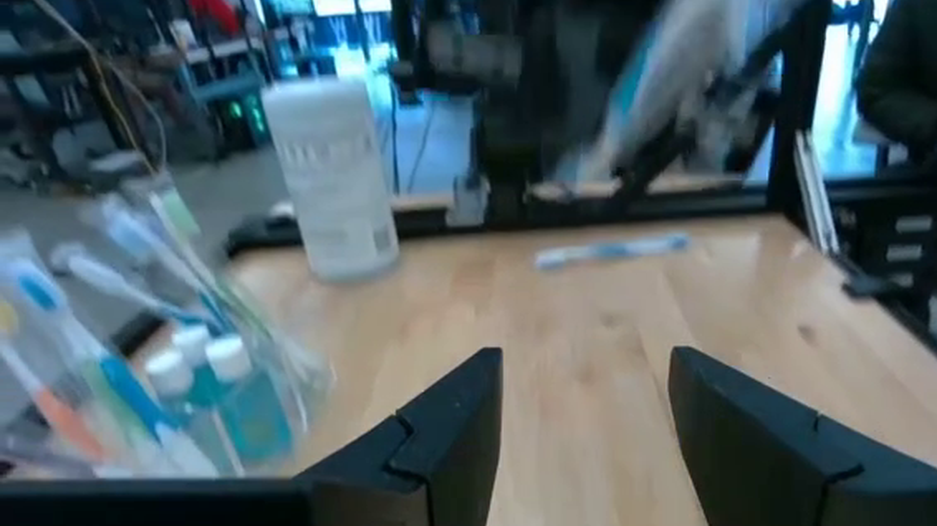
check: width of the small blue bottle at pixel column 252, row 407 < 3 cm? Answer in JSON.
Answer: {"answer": false}
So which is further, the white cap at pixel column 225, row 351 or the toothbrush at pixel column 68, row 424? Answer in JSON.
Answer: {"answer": "white cap"}
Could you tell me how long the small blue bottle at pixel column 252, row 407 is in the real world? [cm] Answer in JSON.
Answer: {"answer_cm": 9.4}
